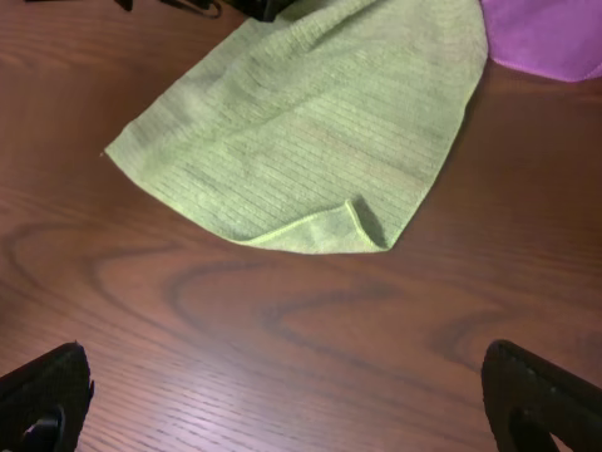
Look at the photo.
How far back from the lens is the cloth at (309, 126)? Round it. 0.37 metres
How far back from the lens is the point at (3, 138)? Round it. 0.46 metres
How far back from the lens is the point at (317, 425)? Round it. 0.32 metres
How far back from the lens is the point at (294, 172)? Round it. 0.37 metres
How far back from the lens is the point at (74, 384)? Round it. 0.09 metres
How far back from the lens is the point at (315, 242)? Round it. 0.33 metres
